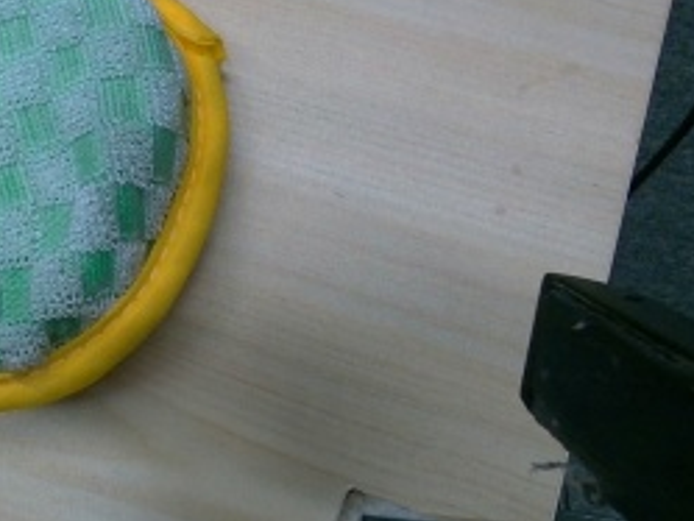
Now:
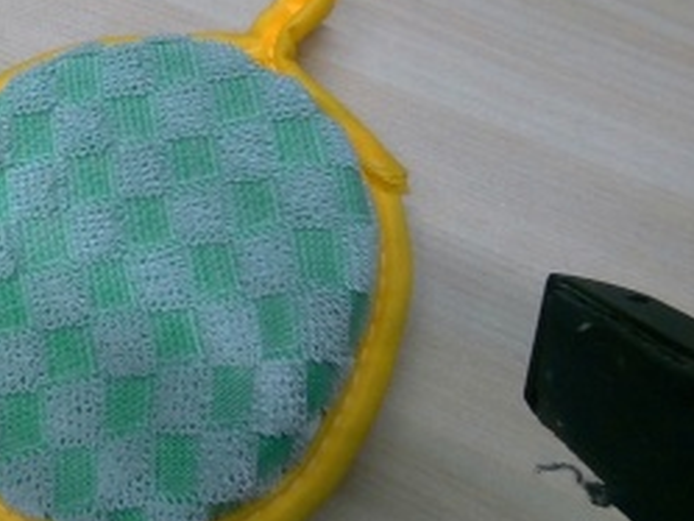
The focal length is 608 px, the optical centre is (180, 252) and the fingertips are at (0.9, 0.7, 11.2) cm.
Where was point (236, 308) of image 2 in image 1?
[57, 154]
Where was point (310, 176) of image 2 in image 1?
[115, 36]
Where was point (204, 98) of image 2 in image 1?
out of view
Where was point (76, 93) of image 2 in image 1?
out of view
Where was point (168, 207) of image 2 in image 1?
out of view
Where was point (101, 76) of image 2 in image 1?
out of view
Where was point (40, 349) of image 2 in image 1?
out of view
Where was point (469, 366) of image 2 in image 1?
[293, 204]
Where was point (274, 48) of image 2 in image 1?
out of view
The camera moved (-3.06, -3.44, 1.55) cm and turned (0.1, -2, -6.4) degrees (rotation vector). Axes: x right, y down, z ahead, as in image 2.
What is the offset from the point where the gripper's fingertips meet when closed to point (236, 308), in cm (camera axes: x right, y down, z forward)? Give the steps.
Same point in image 1: (57, 154)
Lens distortion: small
Corrected for the turn = (57, 154) rotated by (-0.1, 2, 6.4) degrees = (90, 144)
Parallax in y = 144 − 308 = -164 px
Pixels from centre = 144 − 252 = -108 px
Depth = (focal length × move down − pixels from centre × move ahead) / parallax = (608 × (-3.44) − (-108) × 1.55) / (-164) = (-2091.52 − (-167.4)) / (-164) = -1924.12 / (-164) = 11.7 cm
Right of the camera = (x − centre x) × depth / focal length = (236 − 180) × 11.7 / 608 = 1.1 cm
Down from the camera = (y − centre y) × depth / focal length = (308 − 252) × 11.7 / 608 = 1.1 cm
Offset = (right, down, depth) − fingertips = (1.1, 1.1, 11.7) − (0.9, 0.7, 11.2) = (0.2, 0.4, 0.5) cm
Between the fingers? yes
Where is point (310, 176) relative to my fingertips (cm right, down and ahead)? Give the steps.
Same point in image 1: (115, 36)
Lens distortion: small
Corrected for the turn = (115, 36) rotated by (-0.1, 2, 6.4) degrees = (161, 33)
Parallax in x = 161 − 310 = -149 px
Pixels from centre = 161 − 180 = -19 px
Depth = (focal length × move right − pixels from centre × move ahead) / parallax = (608 × (-3.06) − (-19) × 1.55) / (-149) = (-1860.48 − (-29.45)) / (-149) = -1831.03 / (-149) = 12.3 cm
Right of the camera = (x − centre x) × depth / focal length = (310 − 180) × 12.3 / 608 = 2.6 cm
Down from the camera = (y − centre y) × depth / focal length = (176 − 252) × 12.3 / 608 = -1.5 cm
Offset = (right, down, depth) − fingertips = (2.6, -1.5, 12.3) − (0.9, 0.7, 11.2) = (1.7, -2.2, 1.1) cm
Between the fingers? no
